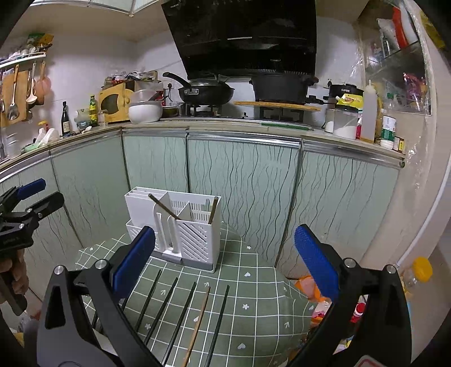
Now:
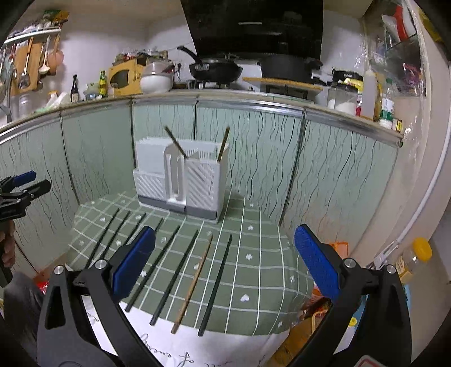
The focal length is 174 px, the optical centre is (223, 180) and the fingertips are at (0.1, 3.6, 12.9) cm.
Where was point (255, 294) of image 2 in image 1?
[251, 342]
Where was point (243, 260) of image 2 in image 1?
[240, 311]
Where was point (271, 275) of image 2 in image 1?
[266, 323]
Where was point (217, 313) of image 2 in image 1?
[216, 360]
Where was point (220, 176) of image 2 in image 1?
[212, 234]
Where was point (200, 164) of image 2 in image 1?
[191, 225]
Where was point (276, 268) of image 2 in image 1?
[272, 316]
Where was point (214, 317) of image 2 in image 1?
[214, 363]
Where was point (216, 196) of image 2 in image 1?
[210, 251]
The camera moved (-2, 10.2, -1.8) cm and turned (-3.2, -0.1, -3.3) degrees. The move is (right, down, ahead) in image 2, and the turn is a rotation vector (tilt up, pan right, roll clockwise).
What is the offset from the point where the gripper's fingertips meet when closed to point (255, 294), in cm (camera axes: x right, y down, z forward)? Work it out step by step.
In image 1: (251, 342)
Lens distortion: too large to triangulate
Depth by eye: about 25.8 cm
Right of the camera: about 5.6 cm
Down from the camera: about 20.4 cm
From the fingertips = (right, down, depth) - fingertips = (5.6, 20.4, 25.8) - (0.1, 3.6, 12.9) = (5.5, 16.8, 12.9) cm
Between the fingers? no
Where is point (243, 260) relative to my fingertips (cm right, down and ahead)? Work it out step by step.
In image 1: (240, 311)
Lens distortion: too large to triangulate
Depth by eye: about 33.1 cm
Right of the camera: about 4.2 cm
Down from the camera: about 16.6 cm
From the fingertips = (right, down, depth) - fingertips = (4.2, 16.6, 33.1) - (0.1, 3.6, 12.9) = (4.1, 13.0, 20.2) cm
Between the fingers? no
